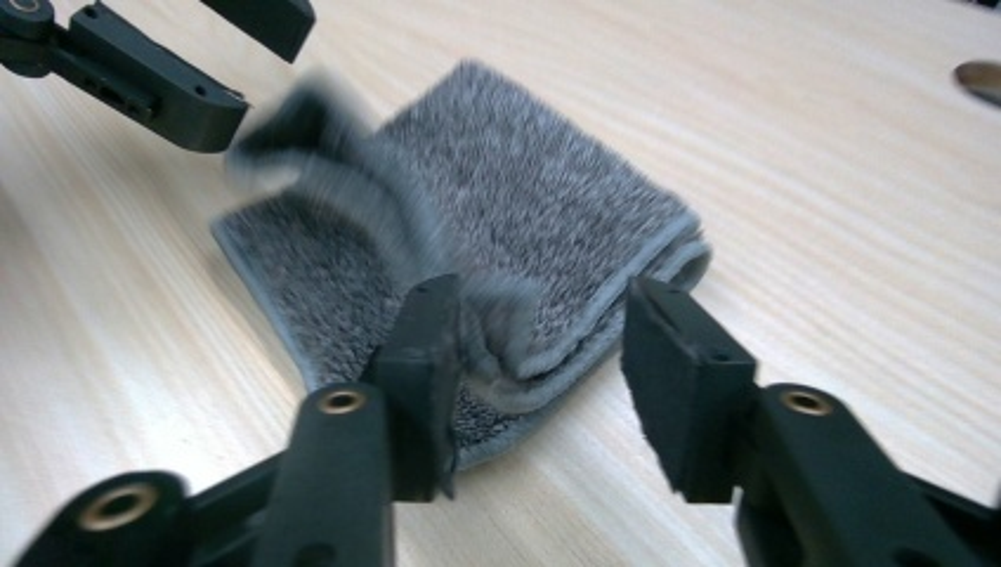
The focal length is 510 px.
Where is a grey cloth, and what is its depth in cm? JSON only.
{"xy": [480, 194], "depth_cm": 19.2}
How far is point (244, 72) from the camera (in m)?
0.29
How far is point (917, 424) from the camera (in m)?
0.17
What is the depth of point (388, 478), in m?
0.06
